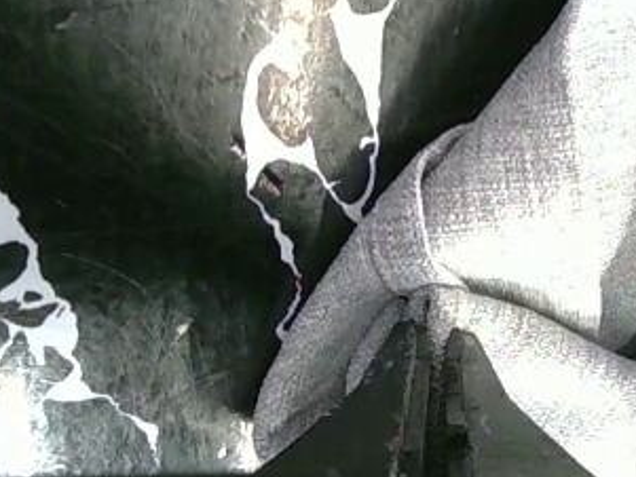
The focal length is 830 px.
What's the as-the-crow-flies distance from point <11, 55> to point <347, 412>, in inches? Round it.
Answer: 2
From where this photo was taken, how far away is point <161, 157>, in inches? Round it.
Answer: 5
What's the camera depth reading for point <588, 226>, in inches? Round it.
Answer: 7
distance point <588, 226> and point <96, 372>
(in inches) Round it.
Answer: 4
Can you tell how far point <347, 412> is from the camera, in inches? Round it.
Answer: 4
